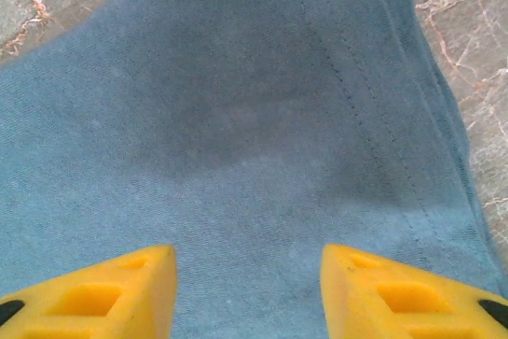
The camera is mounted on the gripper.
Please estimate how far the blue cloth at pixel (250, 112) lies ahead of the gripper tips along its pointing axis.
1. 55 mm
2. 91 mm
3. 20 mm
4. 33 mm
4. 33 mm
